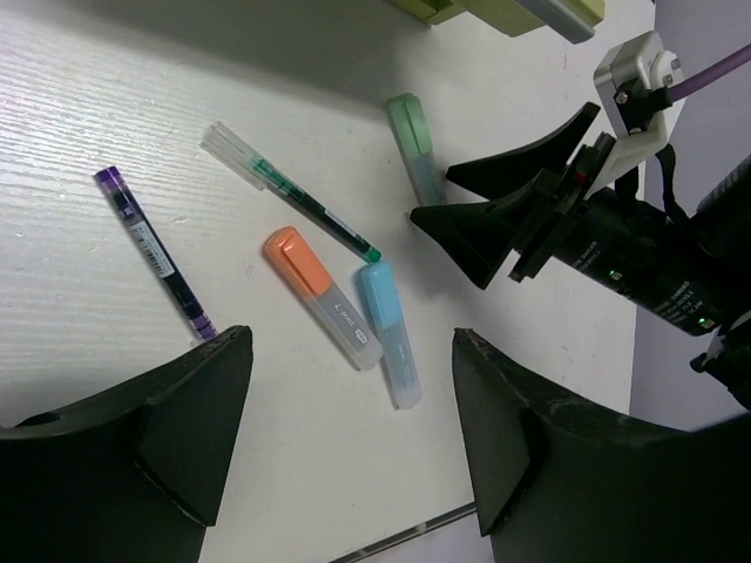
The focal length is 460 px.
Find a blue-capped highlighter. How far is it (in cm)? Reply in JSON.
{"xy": [379, 286], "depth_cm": 32.2}
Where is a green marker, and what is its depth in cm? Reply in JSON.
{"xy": [220, 141], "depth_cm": 25.3}
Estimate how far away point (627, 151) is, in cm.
24.5
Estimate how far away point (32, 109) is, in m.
0.201
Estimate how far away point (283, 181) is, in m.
0.276
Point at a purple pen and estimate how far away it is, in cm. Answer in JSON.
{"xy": [110, 181], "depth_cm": 21.7}
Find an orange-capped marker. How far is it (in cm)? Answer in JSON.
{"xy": [288, 251], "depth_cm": 27.3}
